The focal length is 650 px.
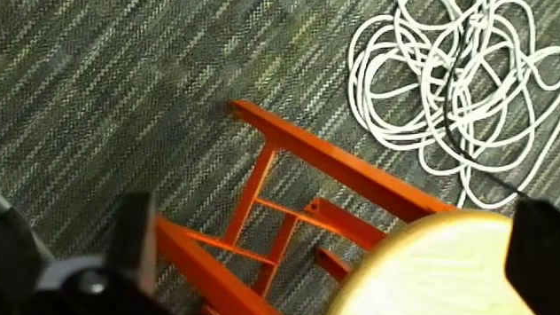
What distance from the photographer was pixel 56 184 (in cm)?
113.0

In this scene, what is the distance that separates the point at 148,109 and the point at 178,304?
1.345 feet

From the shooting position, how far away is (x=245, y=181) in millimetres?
1307

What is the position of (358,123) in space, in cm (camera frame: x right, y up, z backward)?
(16.5, 7.3, -141.2)

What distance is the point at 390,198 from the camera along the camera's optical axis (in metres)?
0.815

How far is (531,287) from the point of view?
156 millimetres

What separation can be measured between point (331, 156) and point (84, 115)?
1.568ft

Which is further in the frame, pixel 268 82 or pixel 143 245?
pixel 268 82

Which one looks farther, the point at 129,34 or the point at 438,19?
the point at 438,19

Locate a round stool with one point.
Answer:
(437, 308)

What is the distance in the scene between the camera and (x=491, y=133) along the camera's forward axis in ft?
5.283

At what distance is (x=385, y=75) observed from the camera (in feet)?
4.704

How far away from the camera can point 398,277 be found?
2.179ft

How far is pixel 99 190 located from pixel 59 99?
0.599 feet

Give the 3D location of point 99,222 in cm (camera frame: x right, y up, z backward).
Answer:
(-33.6, -12.0, -118.4)

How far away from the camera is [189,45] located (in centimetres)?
118.9

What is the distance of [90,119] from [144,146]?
0.114 m

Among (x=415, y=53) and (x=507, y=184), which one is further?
(x=507, y=184)
